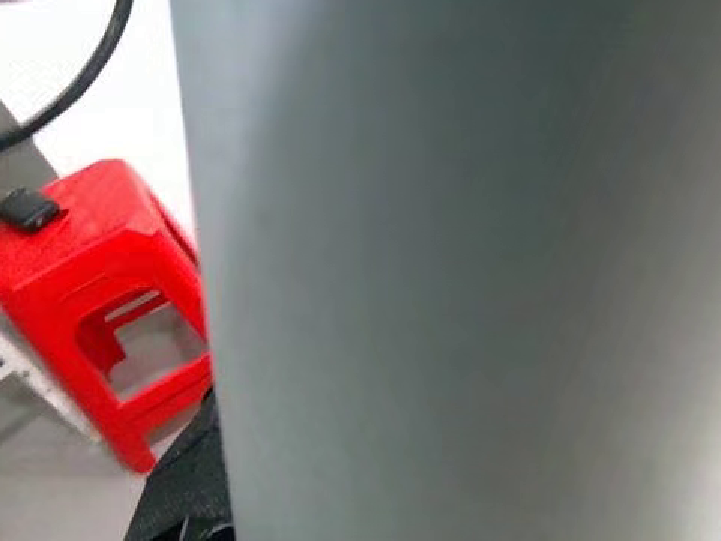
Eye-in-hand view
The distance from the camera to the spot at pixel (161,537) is 6.6 centimeters.
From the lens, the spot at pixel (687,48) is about 4.4 centimeters away.
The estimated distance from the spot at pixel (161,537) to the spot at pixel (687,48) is 6.7 centimeters.
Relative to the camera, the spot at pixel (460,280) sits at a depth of 4.8 centimeters.
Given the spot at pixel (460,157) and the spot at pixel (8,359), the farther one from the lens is the spot at pixel (8,359).
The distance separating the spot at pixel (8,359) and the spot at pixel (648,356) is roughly 111.3 centimeters.
